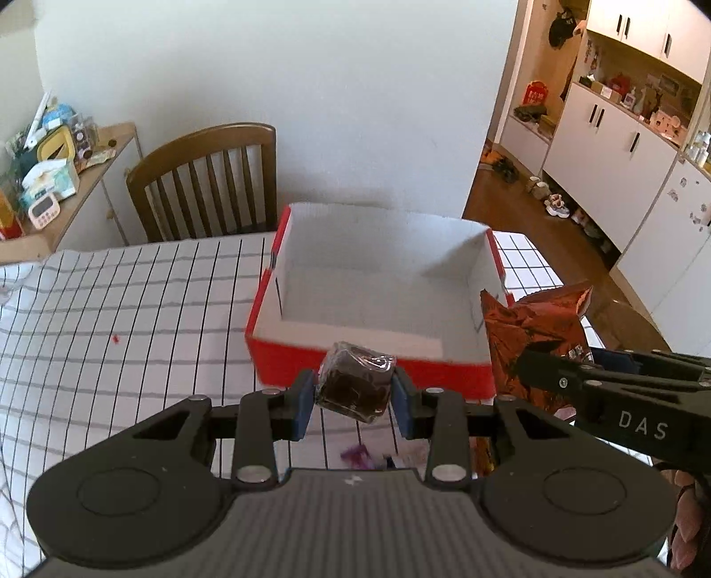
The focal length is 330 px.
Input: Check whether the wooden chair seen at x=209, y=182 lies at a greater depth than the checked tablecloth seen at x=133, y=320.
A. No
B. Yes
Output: B. Yes
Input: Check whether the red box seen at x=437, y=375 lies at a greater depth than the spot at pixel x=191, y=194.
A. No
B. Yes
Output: A. No
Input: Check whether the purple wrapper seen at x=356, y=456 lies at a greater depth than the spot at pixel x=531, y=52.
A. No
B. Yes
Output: A. No
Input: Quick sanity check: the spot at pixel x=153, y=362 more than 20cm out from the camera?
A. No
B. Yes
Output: B. Yes
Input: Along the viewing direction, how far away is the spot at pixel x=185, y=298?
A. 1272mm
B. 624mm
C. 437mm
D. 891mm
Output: C. 437mm
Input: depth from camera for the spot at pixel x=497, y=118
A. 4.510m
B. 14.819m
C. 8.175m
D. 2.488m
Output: D. 2.488m
